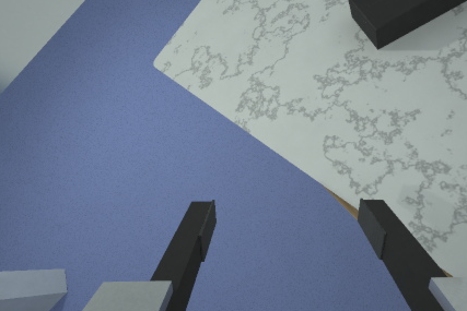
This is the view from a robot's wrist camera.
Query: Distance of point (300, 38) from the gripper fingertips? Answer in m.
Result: 0.219 meters
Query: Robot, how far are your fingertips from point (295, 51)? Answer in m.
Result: 0.204 meters
